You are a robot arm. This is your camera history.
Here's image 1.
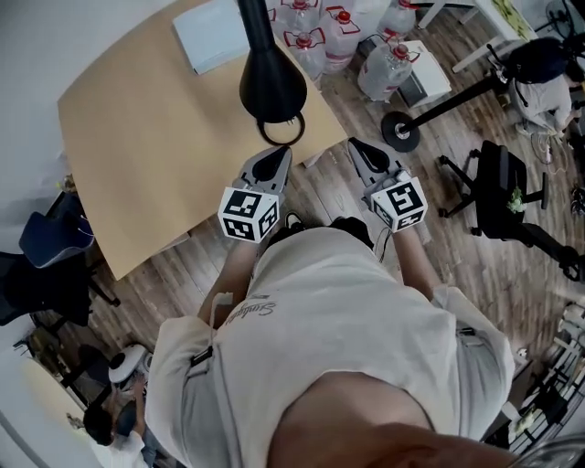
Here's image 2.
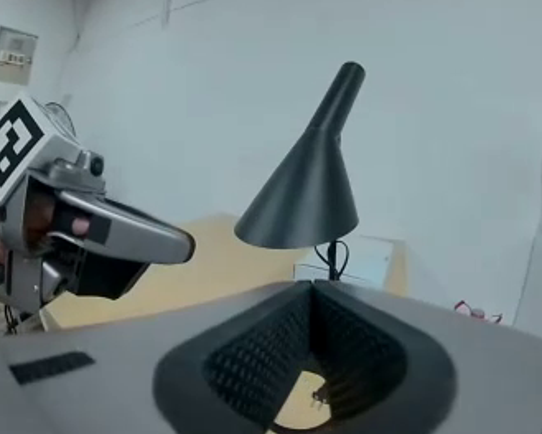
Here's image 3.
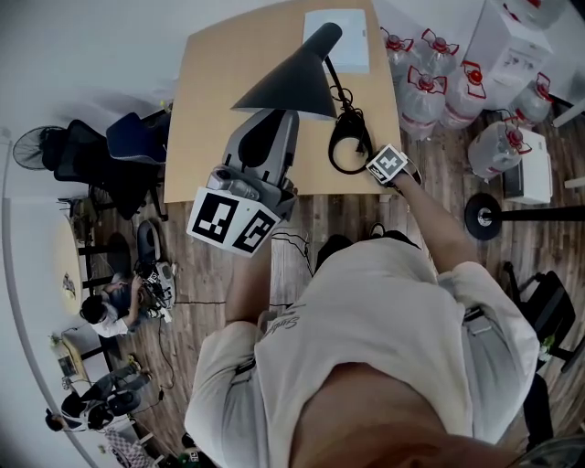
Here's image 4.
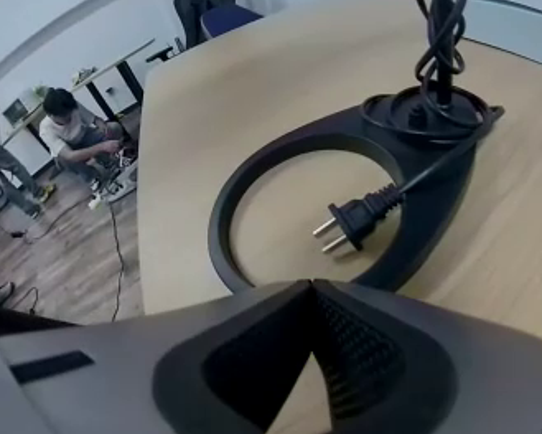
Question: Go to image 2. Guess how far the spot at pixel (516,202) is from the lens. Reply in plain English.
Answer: Looks like 784 mm.

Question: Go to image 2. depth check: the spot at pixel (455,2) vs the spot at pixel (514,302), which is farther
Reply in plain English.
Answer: My answer is the spot at pixel (514,302).

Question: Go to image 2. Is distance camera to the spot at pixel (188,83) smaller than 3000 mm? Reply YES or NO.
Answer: YES.

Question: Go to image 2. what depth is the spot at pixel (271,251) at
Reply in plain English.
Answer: I'd say 946 mm.

